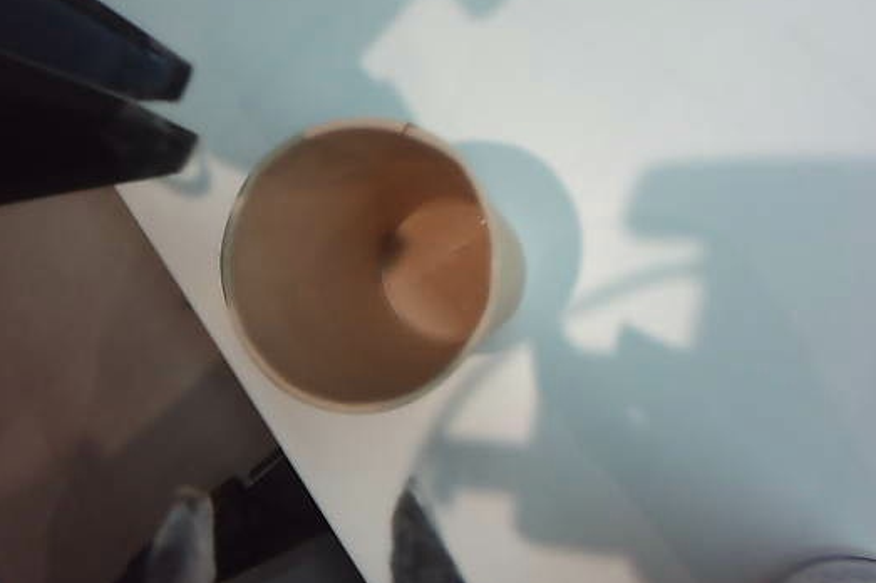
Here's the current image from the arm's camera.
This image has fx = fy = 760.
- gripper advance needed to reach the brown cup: 16.5cm.
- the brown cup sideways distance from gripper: Right: 0.3cm.
